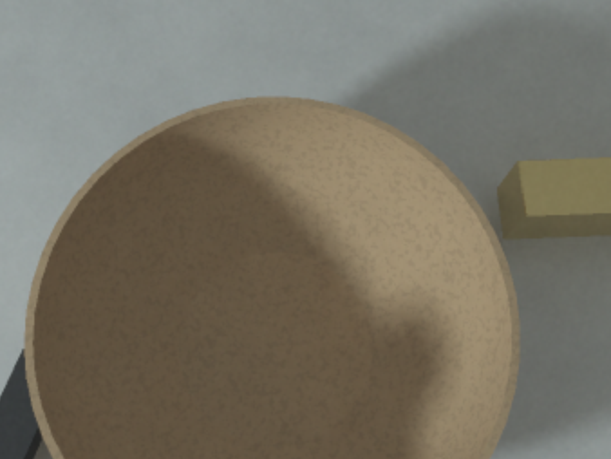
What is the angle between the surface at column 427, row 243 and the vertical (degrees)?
35 deg

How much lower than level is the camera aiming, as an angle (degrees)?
72 deg

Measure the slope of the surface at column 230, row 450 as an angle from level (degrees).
33 deg

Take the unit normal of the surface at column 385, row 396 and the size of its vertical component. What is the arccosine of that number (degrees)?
33 deg

